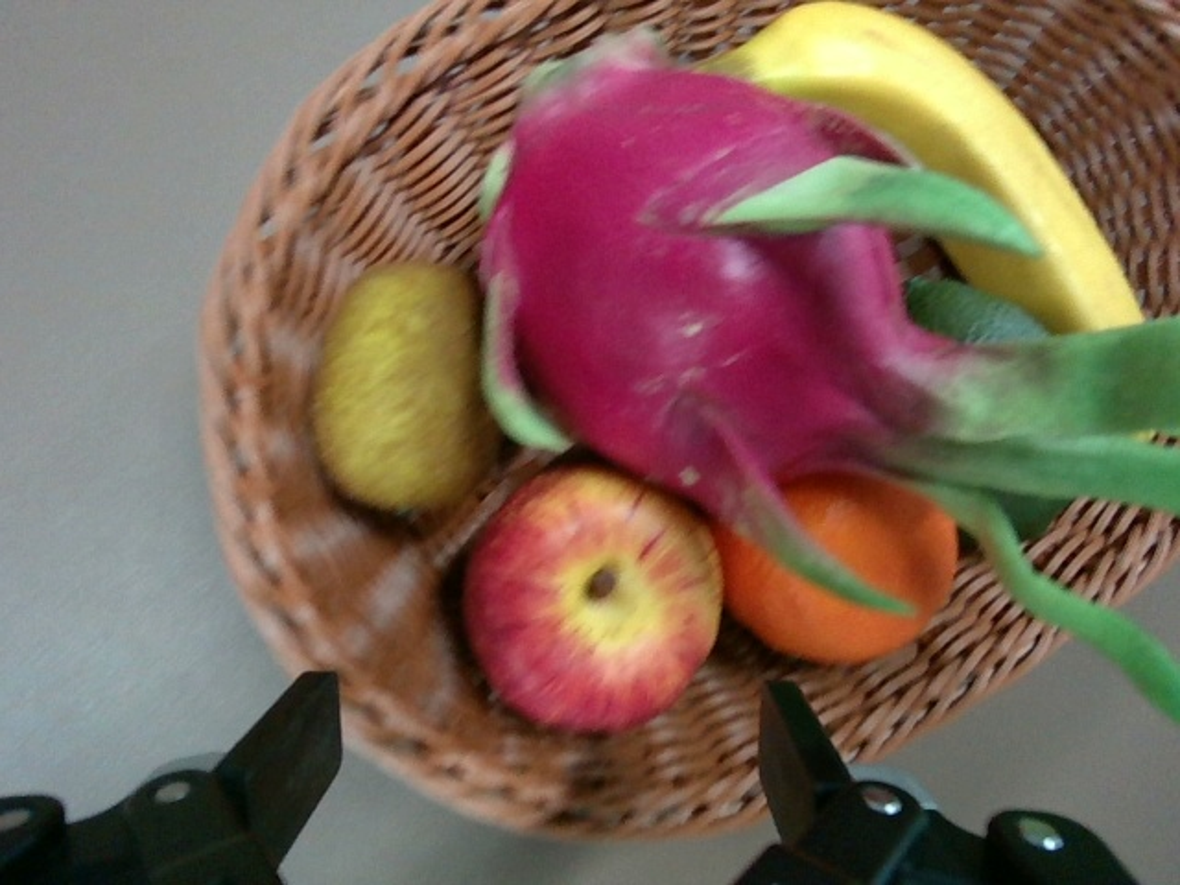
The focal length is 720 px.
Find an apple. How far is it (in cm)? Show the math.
Location: (592, 581)
Opposite edges: (516, 710), (661, 492)
Size in pixels = √((661 - 516)² + (710 - 492)²) = 262 px
True size ≈ 6.8 cm
Depth = focal length × true size / size in pixels = 720 × 6.8 / 262 = 18.7 cm
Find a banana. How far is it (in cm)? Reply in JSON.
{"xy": [867, 63], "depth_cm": 21.4}
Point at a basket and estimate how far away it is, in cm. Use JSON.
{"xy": [365, 183], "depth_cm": 19.5}
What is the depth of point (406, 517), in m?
0.222
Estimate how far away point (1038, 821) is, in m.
0.098
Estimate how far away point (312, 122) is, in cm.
18.1
